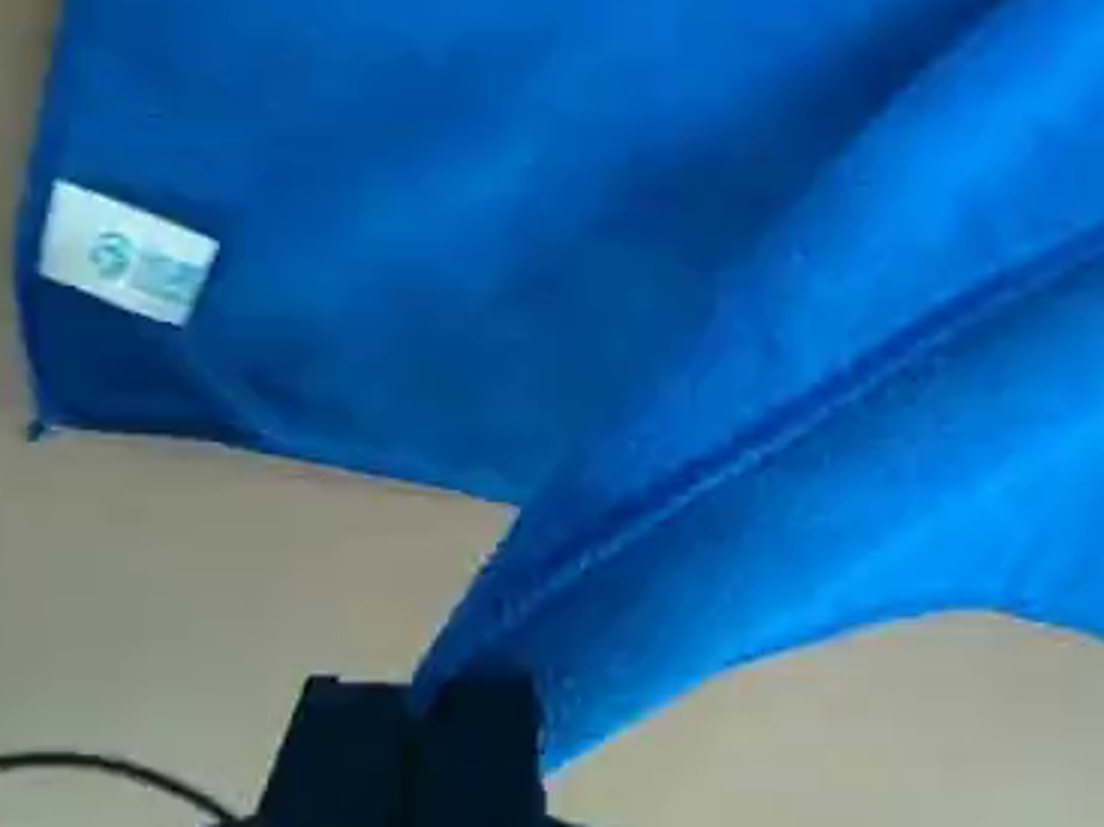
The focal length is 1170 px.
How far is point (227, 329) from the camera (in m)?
0.259
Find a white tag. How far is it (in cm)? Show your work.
Position in the image: (130, 269)
Endpoints: (46, 224), (200, 286)
Size in the image = sqrt((200 - 46)^2 + (286 - 224)^2) = 166 px
Actual size ≈ 3.4 cm
Distance from the camera = focal length * actual size / size in the image = 1170 * 3.4 / 166 = 24.0 cm
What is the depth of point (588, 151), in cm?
24.8
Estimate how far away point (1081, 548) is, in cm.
32.4
